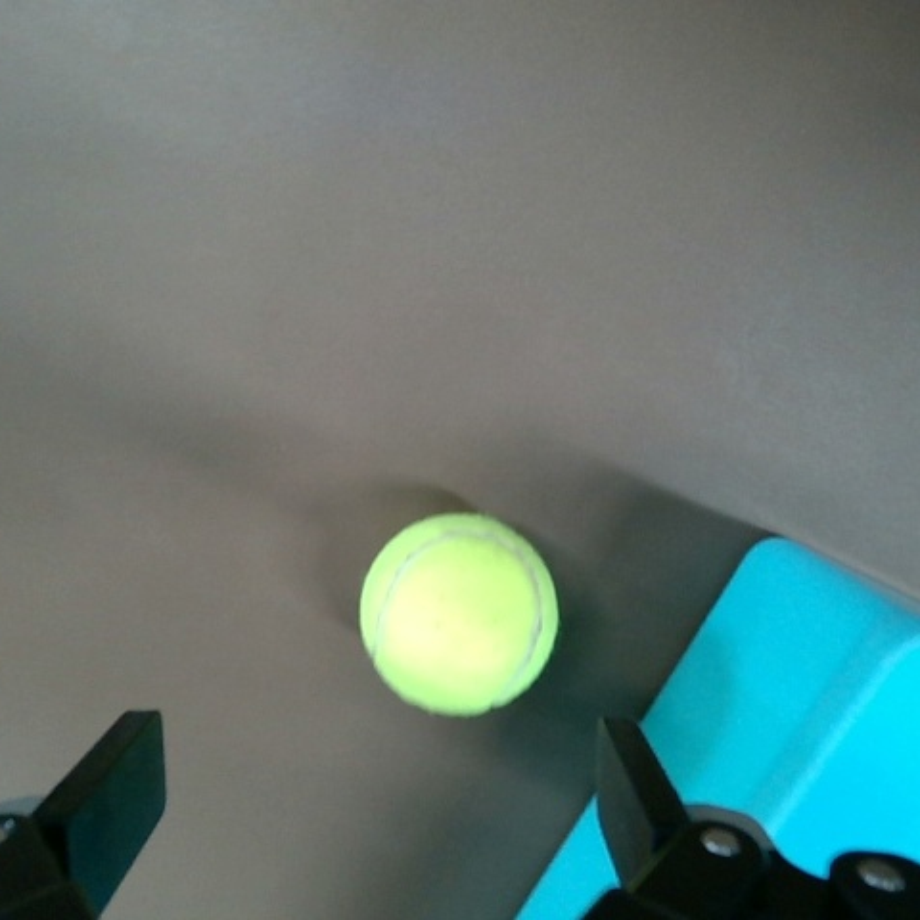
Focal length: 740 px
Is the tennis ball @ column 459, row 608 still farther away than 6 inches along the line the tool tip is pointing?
Nope

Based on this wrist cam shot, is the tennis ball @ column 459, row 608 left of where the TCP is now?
Nope

